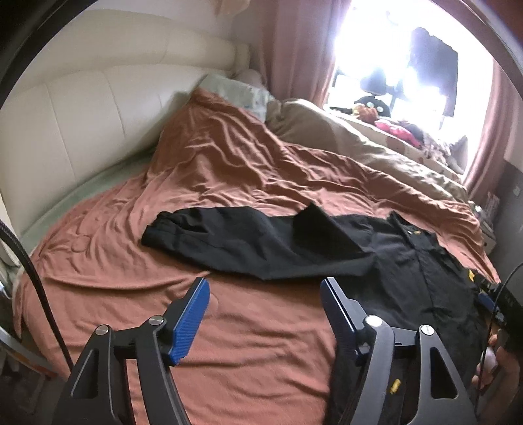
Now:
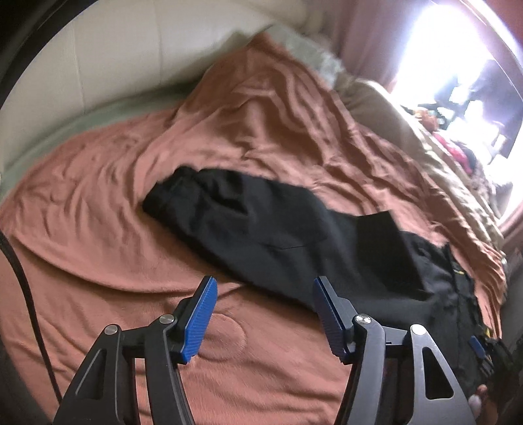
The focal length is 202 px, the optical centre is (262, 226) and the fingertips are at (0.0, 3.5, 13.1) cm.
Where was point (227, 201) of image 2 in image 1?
[193, 227]
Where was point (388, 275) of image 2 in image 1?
[325, 248]
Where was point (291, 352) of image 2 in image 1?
[250, 306]
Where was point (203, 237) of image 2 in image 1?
[183, 250]
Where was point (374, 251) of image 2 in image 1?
[307, 235]
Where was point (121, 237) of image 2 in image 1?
[132, 262]
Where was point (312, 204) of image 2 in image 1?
[253, 216]
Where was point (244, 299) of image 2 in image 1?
[214, 280]
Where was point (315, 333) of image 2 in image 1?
[267, 293]
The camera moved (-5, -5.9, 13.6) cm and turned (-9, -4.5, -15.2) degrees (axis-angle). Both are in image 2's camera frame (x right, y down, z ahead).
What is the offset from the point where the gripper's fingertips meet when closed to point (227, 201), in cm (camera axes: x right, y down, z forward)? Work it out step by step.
Match in image 1: (193, 227)
Lens distortion: small
Without the rotation = (193, 227) rotated by (9, 4.5, 15.2) degrees = (215, 180)
Shift in y = 180 - 201 = -21 px
Pixels from centre = 180 - 226 = -46 px
Depth = (focal length × move down - pixels from centre × move ahead) / shift = (202 × (-5.9) - (-46) × 13.6) / (-21) = (-1191.8 - (-625.6)) / (-21) = -566.2 / (-21) = 27.0 cm
Right of the camera = (x - centre x) × depth / focal length = (227 - 262) × 27.0 / 202 = -4.7 cm
Down from the camera = (y - centre y) × depth / focal length = (201 - 226) × 27.0 / 202 = -3.3 cm
From the fingertips = (right, down, depth) - fingertips = (-4.7, -3.3, 27.0) - (0.0, 3.5, 13.1) = (-4.7, -6.8, 13.9) cm
Between the fingers? no
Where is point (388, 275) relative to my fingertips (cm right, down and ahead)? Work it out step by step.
Match in image 1: (325, 248)
Lens distortion: too large to triangulate
Depth by eye ≈ 27.9 cm
Right of the camera ≈ 21.0 cm
Down from the camera ≈ 8.2 cm
From the fingertips = (right, down, depth) - fingertips = (21.0, 8.2, 27.9) - (0.0, 3.5, 13.1) = (21.0, 4.7, 14.8) cm
Between the fingers? no
